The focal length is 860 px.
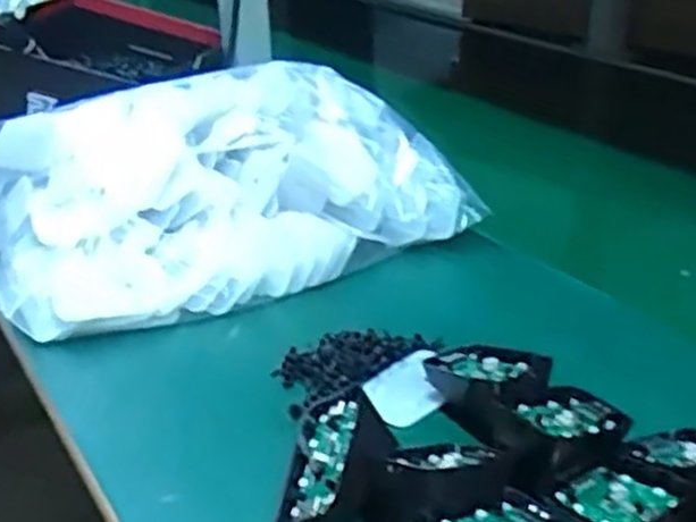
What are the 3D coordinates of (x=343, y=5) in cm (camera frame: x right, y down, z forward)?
(-0.9, -49.0, 165.4)

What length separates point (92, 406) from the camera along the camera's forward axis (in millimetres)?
494

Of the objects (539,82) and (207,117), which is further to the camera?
(539,82)

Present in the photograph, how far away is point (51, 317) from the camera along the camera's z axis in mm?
546

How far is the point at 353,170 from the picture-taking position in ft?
2.097

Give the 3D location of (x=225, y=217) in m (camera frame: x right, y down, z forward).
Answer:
(-0.089, -0.032, 0.626)

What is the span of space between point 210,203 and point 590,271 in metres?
0.883

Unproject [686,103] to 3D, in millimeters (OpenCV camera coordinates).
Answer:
(418, -194, 1061)

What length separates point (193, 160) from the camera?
63.3cm

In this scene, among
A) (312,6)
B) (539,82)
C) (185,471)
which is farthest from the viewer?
(312,6)

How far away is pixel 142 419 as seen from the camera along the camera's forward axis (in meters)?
0.493

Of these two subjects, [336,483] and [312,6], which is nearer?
[336,483]

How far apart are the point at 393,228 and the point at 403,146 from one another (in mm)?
69

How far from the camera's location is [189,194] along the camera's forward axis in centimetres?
62.3

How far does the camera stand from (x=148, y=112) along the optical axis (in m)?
0.698

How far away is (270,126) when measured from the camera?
2.038 feet

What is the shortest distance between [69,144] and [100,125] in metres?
0.033

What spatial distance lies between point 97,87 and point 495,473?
0.516m

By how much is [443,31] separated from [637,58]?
14.70 inches

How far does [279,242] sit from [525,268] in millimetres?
897

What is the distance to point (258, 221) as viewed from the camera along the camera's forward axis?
0.631m

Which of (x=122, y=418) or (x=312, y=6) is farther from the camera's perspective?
(x=312, y=6)

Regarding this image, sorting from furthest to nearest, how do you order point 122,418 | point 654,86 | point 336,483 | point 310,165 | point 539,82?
point 539,82
point 654,86
point 310,165
point 122,418
point 336,483
